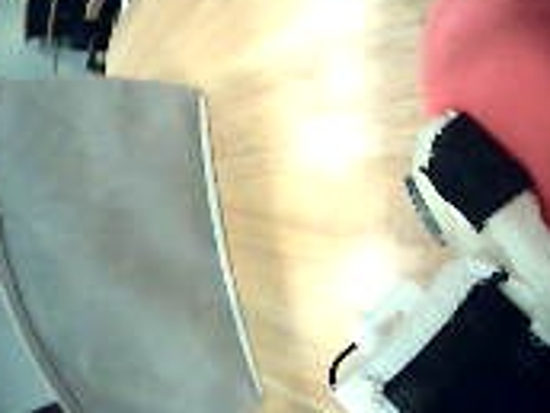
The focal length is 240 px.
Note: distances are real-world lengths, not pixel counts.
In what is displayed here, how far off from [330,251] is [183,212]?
108 mm

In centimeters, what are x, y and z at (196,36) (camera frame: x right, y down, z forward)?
(-7.4, -14.8, 18.4)

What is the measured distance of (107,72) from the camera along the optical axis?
435 millimetres

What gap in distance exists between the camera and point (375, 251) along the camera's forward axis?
11.2cm

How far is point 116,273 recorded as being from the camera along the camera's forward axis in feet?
0.45

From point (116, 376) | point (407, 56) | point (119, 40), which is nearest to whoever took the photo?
point (407, 56)

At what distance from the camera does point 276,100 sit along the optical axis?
137 mm

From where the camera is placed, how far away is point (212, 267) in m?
0.19

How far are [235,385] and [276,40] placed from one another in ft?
0.92

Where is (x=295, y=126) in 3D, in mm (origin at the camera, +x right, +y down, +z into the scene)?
(11, -45, 131)

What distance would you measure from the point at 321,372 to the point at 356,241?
11.3 cm

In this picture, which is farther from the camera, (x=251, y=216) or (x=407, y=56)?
(x=251, y=216)

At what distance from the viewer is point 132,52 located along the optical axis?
30.7 cm

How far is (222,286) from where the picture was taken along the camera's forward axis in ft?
0.65

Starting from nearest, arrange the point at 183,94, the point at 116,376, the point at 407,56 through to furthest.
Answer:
the point at 407,56 → the point at 116,376 → the point at 183,94

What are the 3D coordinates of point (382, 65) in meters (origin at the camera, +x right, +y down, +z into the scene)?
(0.046, -0.064, 0.092)

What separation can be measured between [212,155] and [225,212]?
0.05 m

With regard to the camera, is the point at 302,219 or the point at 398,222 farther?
the point at 302,219

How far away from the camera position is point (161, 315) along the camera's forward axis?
0.16 meters

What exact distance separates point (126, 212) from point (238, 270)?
0.10 m

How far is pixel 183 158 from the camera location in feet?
0.57

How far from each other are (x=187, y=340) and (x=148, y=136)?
0.15 meters

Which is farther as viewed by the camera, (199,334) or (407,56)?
(199,334)
